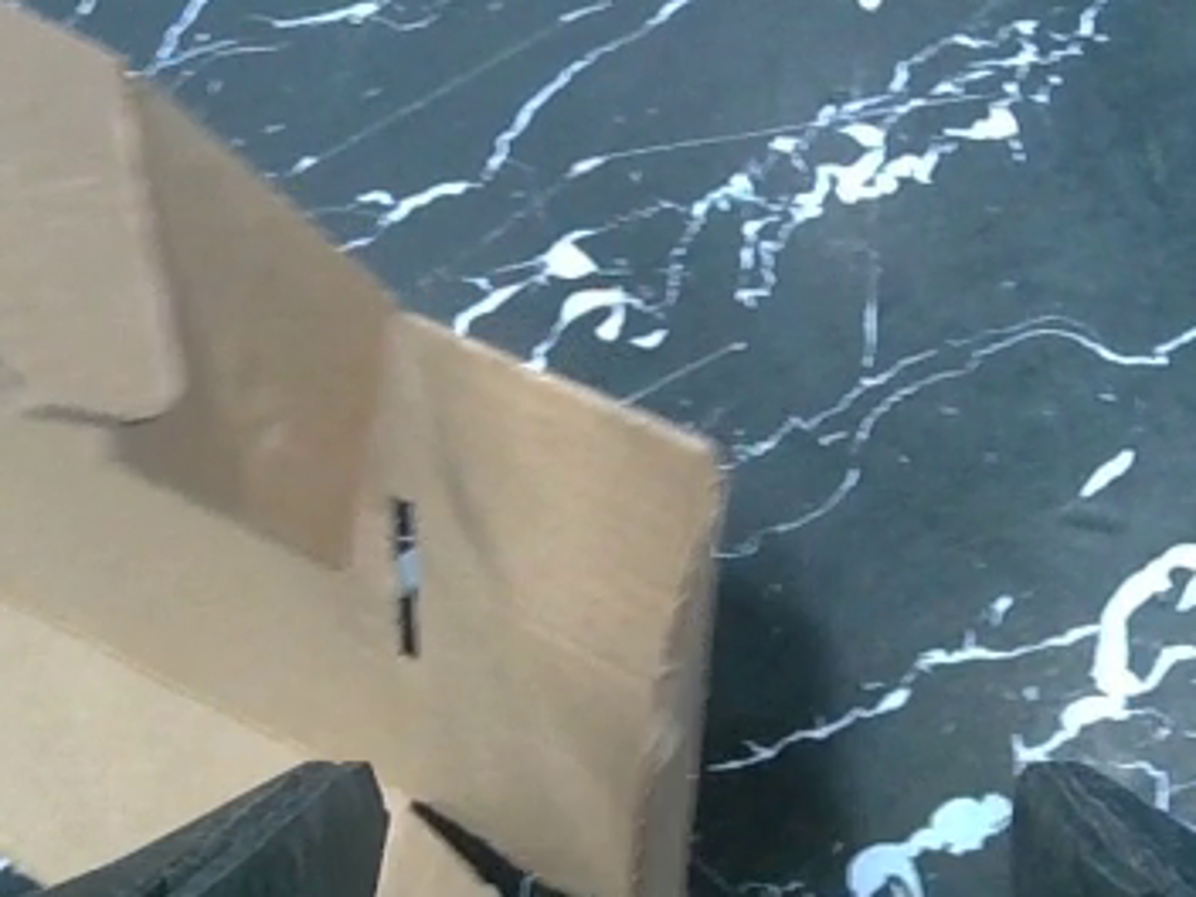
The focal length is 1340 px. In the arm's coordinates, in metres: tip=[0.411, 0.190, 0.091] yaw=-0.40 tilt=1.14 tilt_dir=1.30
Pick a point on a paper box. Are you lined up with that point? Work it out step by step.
Paper box: pixel (147, 521)
Going straight down, the gripper lands at: (819, 846)
Offset right in the picture: about -0.111 m
Offset up in the picture: about 0.055 m
Picture right, in the arm's axes = (cos(yaw), sin(yaw)) = (cos(-0.40), sin(-0.40)) = (0.921, -0.389)
Picture up, in the arm's axes = (-sin(yaw), cos(yaw)) = (0.389, 0.921)
Move = offset right * picture right + offset up * picture up = -0.111 * (0.921, -0.389) + 0.055 * (0.389, 0.921) = (-0.081, 0.094) m
Goal = tip + move = (0.411, 0.190) + (-0.081, 0.094) = (0.330, 0.284) m
Length of the move = sqrt((-0.081)^2 + 0.094^2) = 0.124 m
Lined up (within 0.02 m)? 0.124 >= 0.02, so no
